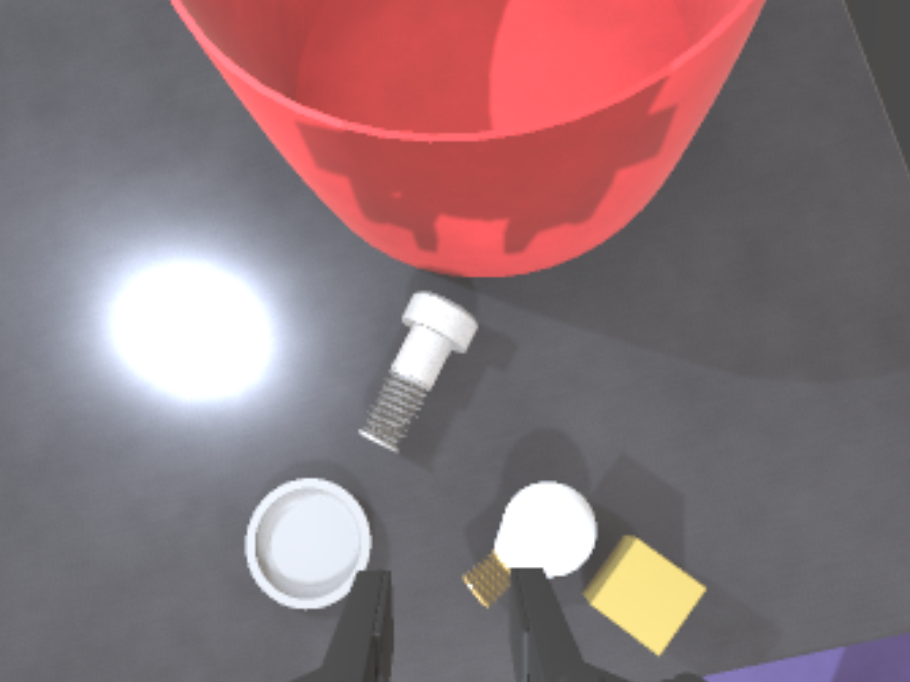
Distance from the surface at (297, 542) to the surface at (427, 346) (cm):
10.4
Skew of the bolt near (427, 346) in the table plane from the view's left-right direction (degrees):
63
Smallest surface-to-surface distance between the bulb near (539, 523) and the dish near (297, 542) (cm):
4.2
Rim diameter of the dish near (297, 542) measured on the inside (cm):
4.7
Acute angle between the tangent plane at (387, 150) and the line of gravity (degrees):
1
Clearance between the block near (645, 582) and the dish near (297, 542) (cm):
9.0
